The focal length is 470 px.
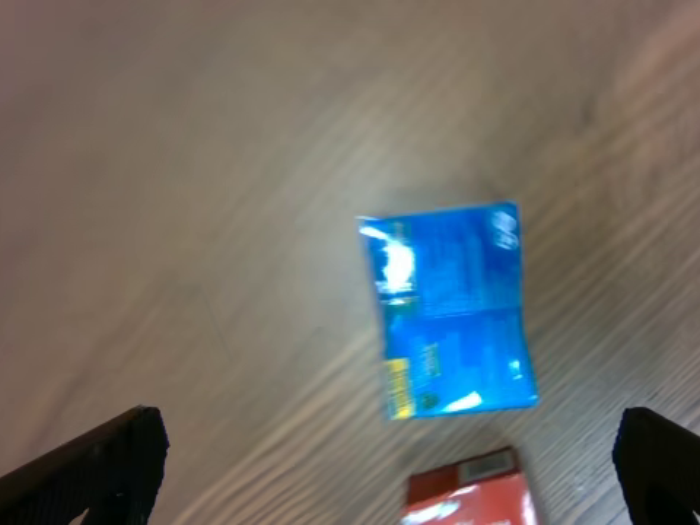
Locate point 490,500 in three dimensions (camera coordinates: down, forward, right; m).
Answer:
(0.132, 0.255, 0.078)

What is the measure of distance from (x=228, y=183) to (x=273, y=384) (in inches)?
5.14

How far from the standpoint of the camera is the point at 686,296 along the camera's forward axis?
0.253 m

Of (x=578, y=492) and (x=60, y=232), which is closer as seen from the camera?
(x=578, y=492)

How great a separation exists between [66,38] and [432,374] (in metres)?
0.314

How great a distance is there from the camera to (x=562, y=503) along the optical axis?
0.276 metres

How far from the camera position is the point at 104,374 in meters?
0.330

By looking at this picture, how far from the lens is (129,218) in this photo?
0.318m

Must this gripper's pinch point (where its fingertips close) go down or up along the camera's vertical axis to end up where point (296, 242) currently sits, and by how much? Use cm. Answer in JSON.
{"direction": "up", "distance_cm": 4.7}

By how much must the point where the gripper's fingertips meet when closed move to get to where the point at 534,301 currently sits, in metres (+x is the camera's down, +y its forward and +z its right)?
(-0.012, 0.176, 0.102)

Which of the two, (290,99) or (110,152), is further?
(110,152)

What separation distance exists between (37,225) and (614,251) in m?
0.369

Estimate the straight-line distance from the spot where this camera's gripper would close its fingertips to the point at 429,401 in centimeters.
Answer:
17.1

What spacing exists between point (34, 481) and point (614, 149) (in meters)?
0.285

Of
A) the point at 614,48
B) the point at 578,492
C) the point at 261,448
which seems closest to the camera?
the point at 614,48

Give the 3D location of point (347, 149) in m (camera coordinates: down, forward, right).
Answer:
(-0.068, 0.286, -0.001)

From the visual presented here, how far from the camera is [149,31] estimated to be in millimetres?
306

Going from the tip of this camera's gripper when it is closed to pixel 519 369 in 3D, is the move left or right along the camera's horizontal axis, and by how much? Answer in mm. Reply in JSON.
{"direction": "right", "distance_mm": 84}

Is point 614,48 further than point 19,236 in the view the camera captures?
No

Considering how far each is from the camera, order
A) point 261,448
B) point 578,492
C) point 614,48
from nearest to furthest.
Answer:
point 614,48
point 578,492
point 261,448

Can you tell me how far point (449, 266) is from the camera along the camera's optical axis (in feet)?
0.815

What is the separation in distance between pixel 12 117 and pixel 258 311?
212 millimetres

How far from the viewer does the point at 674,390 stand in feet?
0.846

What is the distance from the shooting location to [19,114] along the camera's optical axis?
328mm

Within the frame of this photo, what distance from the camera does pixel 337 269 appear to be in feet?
0.960

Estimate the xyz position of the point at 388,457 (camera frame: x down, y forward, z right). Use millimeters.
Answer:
(122, 295, 25)

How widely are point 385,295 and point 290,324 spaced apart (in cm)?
7.5
